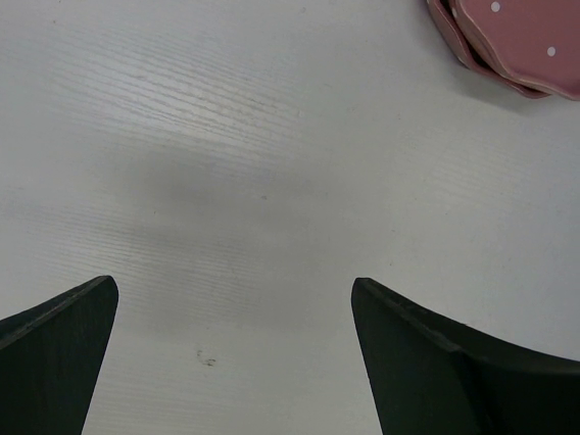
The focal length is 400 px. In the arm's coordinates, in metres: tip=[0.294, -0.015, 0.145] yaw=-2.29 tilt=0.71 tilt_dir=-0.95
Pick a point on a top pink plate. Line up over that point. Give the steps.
Top pink plate: pixel (526, 26)
Going straight down, the gripper lands at: (205, 227)
Offset right in the picture ~ 0.198 m
Offset up in the picture ~ 0.129 m
Picture right, in the arm's axes = (cos(yaw), sin(yaw)) = (cos(-2.29), sin(-2.29)) = (-0.659, -0.752)
Picture up, in the arm's axes = (-sin(yaw), cos(yaw)) = (0.752, -0.659)
Move = offset right * picture right + offset up * picture up = 0.198 * (-0.659, -0.752) + 0.129 * (0.752, -0.659) = (-0.033, -0.234) m
Target = tip + move = (0.294, -0.015) + (-0.033, -0.234) = (0.261, -0.249) m
Length of the move = sqrt((-0.033)**2 + (-0.234)**2) = 0.236 m
Already lined up (within 0.02 m)? 0.236 >= 0.02, so no
